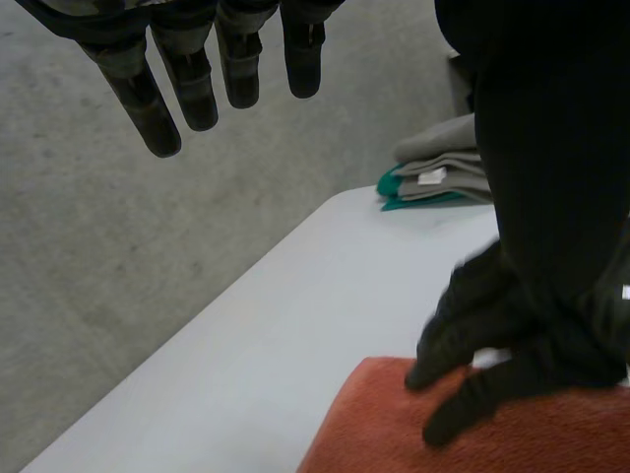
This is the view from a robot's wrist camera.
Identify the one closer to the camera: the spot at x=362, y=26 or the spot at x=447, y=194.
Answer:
spot at x=447, y=194
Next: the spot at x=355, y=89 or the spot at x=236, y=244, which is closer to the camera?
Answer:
spot at x=236, y=244
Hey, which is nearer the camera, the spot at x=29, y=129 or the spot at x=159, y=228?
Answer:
spot at x=29, y=129
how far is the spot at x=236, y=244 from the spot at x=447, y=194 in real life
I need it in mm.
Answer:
424
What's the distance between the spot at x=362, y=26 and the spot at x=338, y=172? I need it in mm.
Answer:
487
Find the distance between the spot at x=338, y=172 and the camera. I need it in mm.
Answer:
1052
